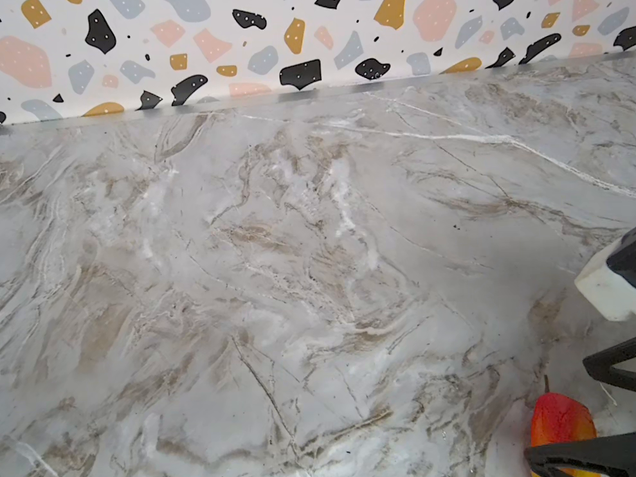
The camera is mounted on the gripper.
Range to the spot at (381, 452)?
I'd say 32.5cm.
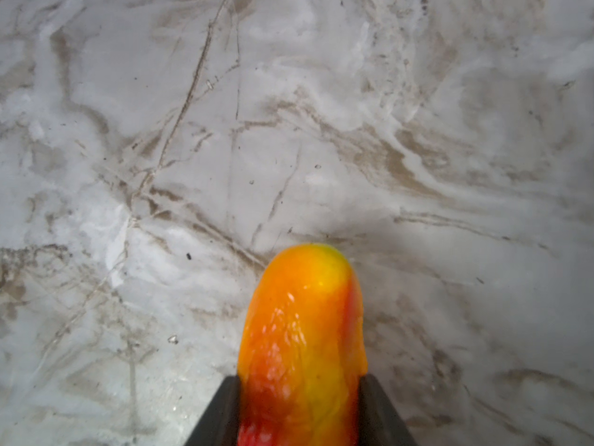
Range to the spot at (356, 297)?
I'd say 9.2cm.
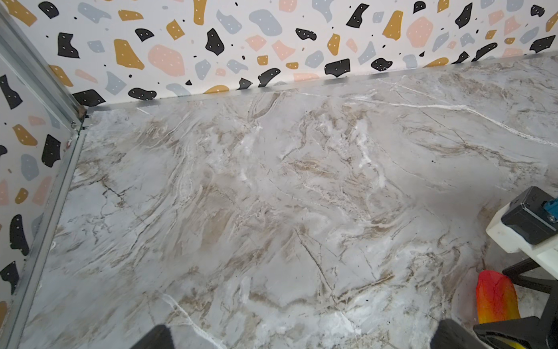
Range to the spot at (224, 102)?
I'd say 52.9cm.
